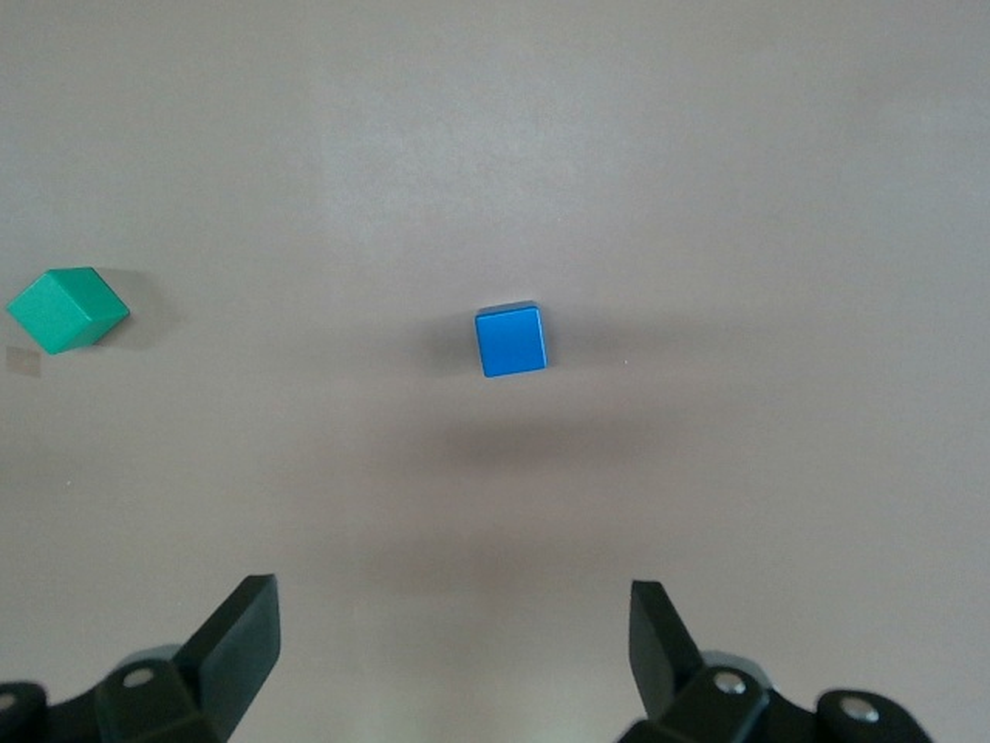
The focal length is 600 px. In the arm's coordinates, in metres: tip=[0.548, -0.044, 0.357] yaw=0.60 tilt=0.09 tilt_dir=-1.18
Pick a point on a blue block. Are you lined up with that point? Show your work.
Blue block: pixel (511, 328)
Where the gripper would land: (488, 371)
Offset right in the picture ≈ 0.018 m
Offset up in the picture ≈ 0.033 m
Picture right, in the arm's axes = (cos(yaw), sin(yaw)) = (cos(0.60), sin(0.60)) = (0.825, 0.565)
Picture up, in the arm's axes = (-sin(yaw), cos(yaw)) = (-0.565, 0.825)
Move = offset right × picture right + offset up × picture up = 0.018 × (0.825, 0.565) + 0.033 × (-0.565, 0.825) = (-0.004, 0.037) m
Target = tip + move = (0.548, -0.044) + (-0.004, 0.037) = (0.544, -0.007) m
Length of the move = √((-0.004)² + 0.037²) = 0.037 m
Lined up (within 0.02 m)? 0.037 ≥ 0.02, so no
